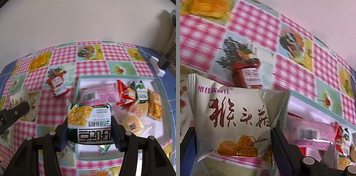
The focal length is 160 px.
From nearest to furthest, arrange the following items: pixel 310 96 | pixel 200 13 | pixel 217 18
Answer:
1. pixel 200 13
2. pixel 217 18
3. pixel 310 96

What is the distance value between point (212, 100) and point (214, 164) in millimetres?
137

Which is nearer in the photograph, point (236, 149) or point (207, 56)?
point (236, 149)

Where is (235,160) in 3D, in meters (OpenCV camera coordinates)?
(-0.044, 0.106, 0.211)

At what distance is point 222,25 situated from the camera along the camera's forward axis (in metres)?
0.316

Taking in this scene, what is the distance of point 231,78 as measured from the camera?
27.0cm

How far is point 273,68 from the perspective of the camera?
13.30 inches

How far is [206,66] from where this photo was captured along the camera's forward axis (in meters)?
0.252

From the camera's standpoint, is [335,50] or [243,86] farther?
[335,50]

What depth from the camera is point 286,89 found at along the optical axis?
33.1cm

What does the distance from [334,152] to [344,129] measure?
25.3 centimetres

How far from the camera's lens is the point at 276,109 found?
0.126 m

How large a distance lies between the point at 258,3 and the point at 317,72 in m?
0.254

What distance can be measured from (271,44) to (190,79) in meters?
0.293

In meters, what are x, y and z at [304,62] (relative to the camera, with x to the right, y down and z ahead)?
(0.100, -0.067, 0.414)

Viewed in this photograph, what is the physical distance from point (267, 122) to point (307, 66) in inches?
12.89

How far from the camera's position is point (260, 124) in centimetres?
11.4

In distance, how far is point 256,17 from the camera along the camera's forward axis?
0.383 m

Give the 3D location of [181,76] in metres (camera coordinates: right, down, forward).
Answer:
(-0.133, -0.018, 0.219)

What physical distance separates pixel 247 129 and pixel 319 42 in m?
0.468

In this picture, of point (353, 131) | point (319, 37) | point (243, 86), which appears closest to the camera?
point (243, 86)

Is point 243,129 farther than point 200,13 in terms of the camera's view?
No

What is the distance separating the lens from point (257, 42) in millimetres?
348
